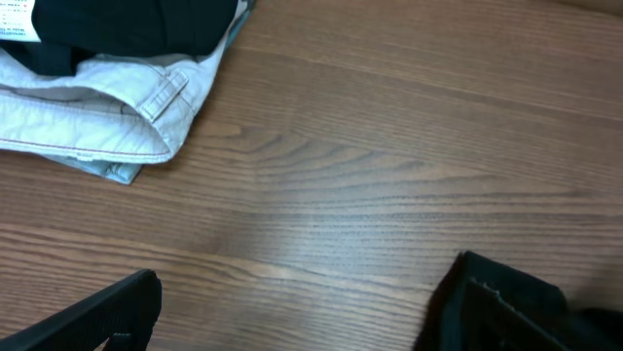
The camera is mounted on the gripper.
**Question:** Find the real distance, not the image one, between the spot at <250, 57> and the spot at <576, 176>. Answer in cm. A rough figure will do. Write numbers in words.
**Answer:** thirty-eight centimetres

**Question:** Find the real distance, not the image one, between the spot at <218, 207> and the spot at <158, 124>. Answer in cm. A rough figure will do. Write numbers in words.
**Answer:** ten centimetres

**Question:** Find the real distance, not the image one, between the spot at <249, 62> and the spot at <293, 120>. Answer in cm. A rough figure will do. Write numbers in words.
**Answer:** eight centimetres

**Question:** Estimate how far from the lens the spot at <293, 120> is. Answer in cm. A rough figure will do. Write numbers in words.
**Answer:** thirty-two centimetres

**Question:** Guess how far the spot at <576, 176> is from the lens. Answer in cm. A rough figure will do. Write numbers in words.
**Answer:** thirty-four centimetres

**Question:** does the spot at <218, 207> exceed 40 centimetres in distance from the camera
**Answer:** nope

